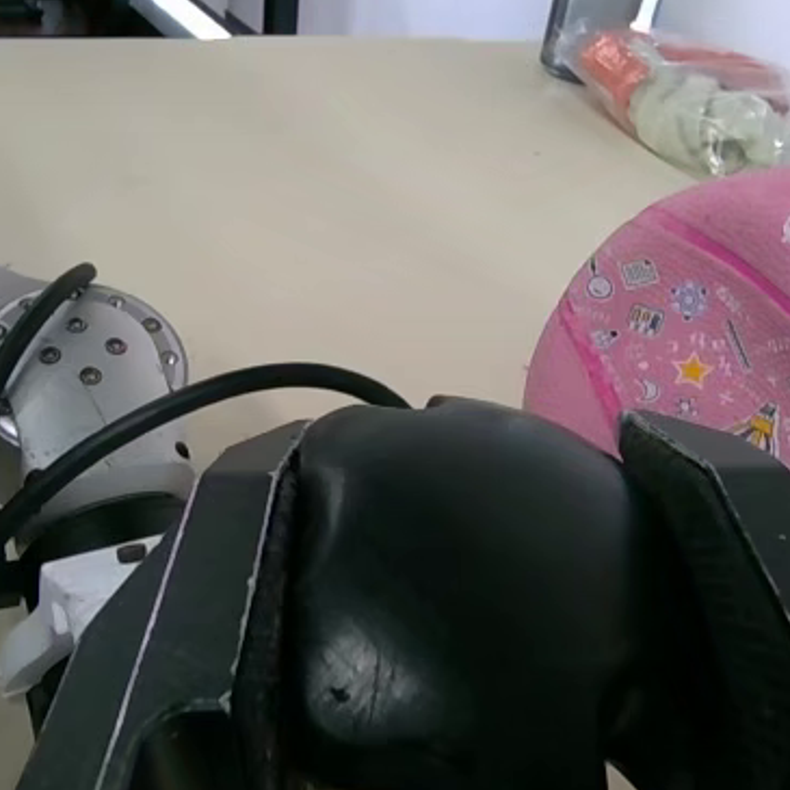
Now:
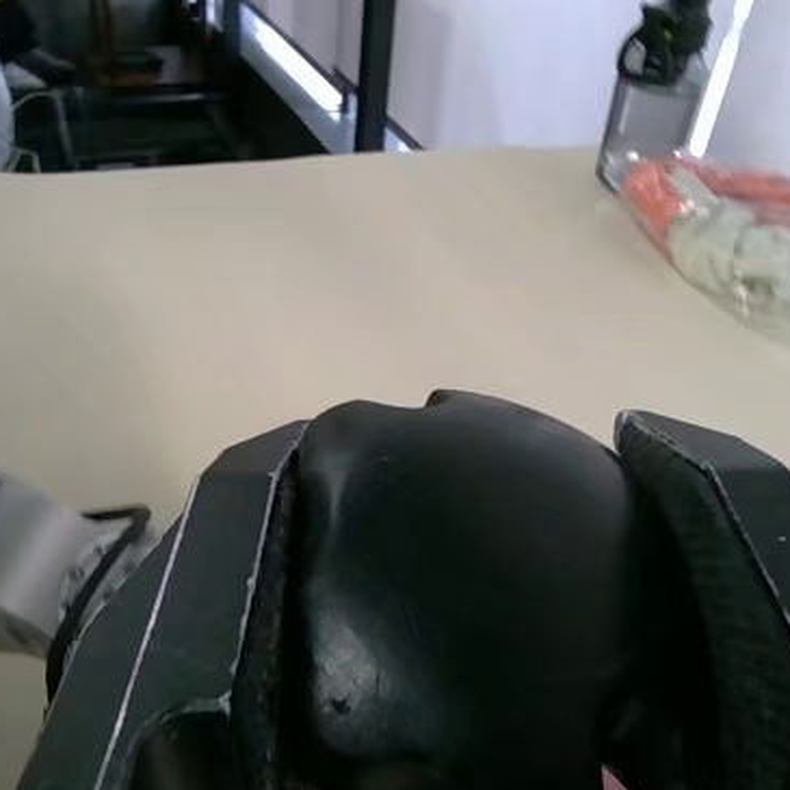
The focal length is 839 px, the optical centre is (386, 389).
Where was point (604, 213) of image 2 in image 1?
[553, 96]
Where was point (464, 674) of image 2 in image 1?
on the gripper
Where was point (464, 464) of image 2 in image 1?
on the gripper
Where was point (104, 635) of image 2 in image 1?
on the gripper
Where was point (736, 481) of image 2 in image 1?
on the gripper
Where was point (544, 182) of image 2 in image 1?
[486, 67]
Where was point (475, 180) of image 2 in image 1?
[413, 62]
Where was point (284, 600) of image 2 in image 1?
on the gripper
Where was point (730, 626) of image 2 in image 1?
on the gripper
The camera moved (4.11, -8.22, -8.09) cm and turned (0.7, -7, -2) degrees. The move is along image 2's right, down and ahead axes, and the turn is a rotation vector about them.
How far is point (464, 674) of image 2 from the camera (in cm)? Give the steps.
In image 1: it moves with the camera, so can't triangulate
Depth by eye: about 6.5 cm
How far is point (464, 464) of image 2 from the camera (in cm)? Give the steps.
In image 1: it moves with the camera, so can't triangulate
Depth by eye: about 7.8 cm
